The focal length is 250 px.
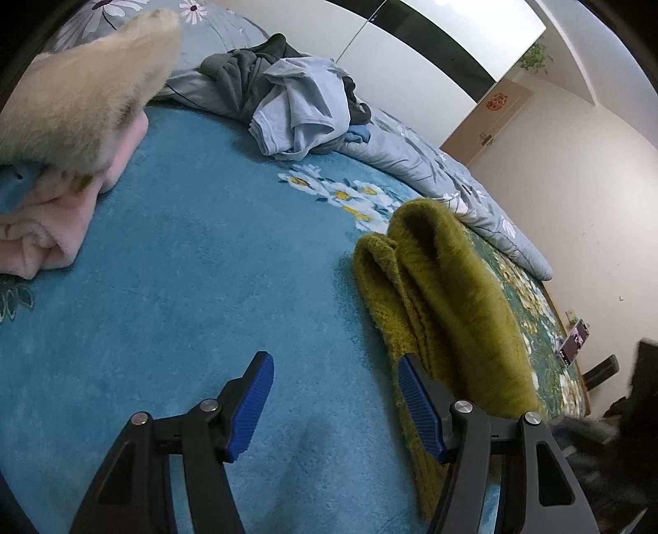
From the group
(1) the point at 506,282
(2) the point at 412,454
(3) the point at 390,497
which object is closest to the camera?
(3) the point at 390,497

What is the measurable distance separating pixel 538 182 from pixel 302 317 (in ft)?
9.347

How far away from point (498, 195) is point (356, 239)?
283.1 cm

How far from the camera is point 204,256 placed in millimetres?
172

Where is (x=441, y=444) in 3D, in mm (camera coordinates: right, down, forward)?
(33, 48, 61)

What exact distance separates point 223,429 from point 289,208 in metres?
0.236

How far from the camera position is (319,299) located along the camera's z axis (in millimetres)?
206

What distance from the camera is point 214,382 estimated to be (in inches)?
4.99

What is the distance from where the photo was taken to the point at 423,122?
150.2 cm

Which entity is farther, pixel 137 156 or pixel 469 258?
pixel 137 156

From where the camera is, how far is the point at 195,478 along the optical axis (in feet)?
0.138

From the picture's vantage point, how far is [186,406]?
11.0cm

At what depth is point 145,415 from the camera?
61 mm

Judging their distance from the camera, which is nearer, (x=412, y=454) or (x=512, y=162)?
(x=412, y=454)

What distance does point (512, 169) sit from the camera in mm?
2055

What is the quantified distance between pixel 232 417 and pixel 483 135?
3565 mm

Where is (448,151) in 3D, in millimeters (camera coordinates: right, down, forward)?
(1548, -1837, 2777)

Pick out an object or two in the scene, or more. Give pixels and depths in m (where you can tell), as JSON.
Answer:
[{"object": "blue blanket", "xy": [185, 287], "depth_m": 0.150}, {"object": "grey flowered duvet", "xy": [452, 176]}]
